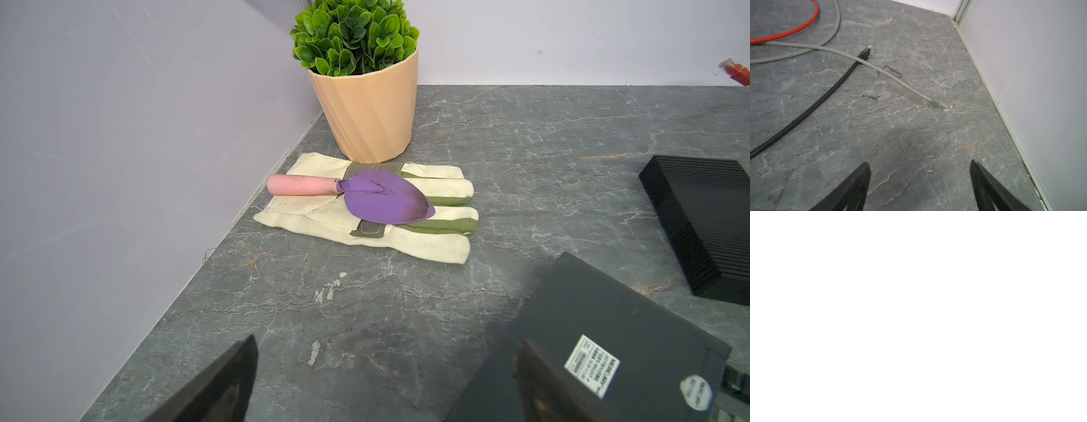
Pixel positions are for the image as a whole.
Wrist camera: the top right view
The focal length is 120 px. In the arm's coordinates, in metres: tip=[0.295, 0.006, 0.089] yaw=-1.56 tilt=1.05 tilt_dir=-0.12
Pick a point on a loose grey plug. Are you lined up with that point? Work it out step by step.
Loose grey plug: pixel (941, 105)
Going straight down, the gripper lands at: (905, 174)
Offset right in the image ≈ 0.060 m
Offset up in the image ≈ 0.104 m
Image right, in the arm's axes = (cos(yaw), sin(yaw)) = (cos(-1.56), sin(-1.56)) = (0.011, -1.000)
Image up, in the arm's axes = (-sin(yaw), cos(yaw)) = (1.000, 0.011)
Move = offset right × image right + offset up × image up = 0.060 × (0.011, -1.000) + 0.104 × (1.000, 0.011) = (0.105, -0.059) m
New position = tip + move = (0.295, 0.006) + (0.105, -0.059) = (0.400, -0.053) m
Distance to move = √(0.105² + (-0.059)²) = 0.120 m
Lined up (within 0.02 m)? 0.120 ≥ 0.02, so no
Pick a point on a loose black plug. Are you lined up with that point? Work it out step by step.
Loose black plug: pixel (866, 51)
Going straight down, the gripper lands at: (905, 174)
Offset right in the image ≈ -0.089 m
Offset up in the image ≈ 0.188 m
Image right, in the arm's axes = (cos(yaw), sin(yaw)) = (cos(-1.56), sin(-1.56)) = (0.011, -1.000)
Image up, in the arm's axes = (-sin(yaw), cos(yaw)) = (1.000, 0.011)
Move = offset right × image right + offset up × image up = -0.089 × (0.011, -1.000) + 0.188 × (1.000, 0.011) = (0.187, 0.091) m
New position = tip + move = (0.295, 0.006) + (0.187, 0.091) = (0.482, 0.097) m
Distance to move = √(0.187² + 0.091²) = 0.208 m
Lined up (within 0.02 m)? 0.208 ≥ 0.02, so no
